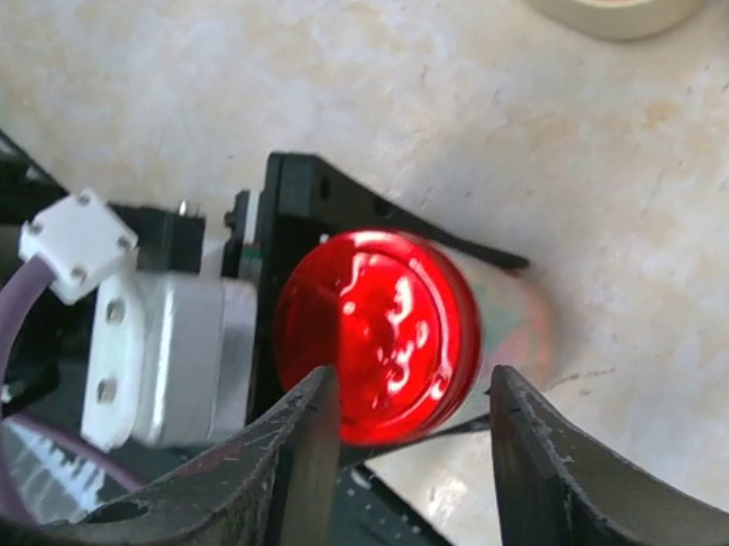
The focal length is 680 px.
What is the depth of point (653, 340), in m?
0.28
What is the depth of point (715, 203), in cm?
27.8
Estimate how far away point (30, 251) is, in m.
0.15
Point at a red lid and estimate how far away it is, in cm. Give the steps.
Location: (381, 336)
Edges: (378, 230), (378, 446)
Span in the image = 446 − 230 = 216 px
Actual span ≈ 6.2 cm
Distance from the camera = focal length × actual span / span in the image = 680 × 6.2 / 216 = 19.5 cm
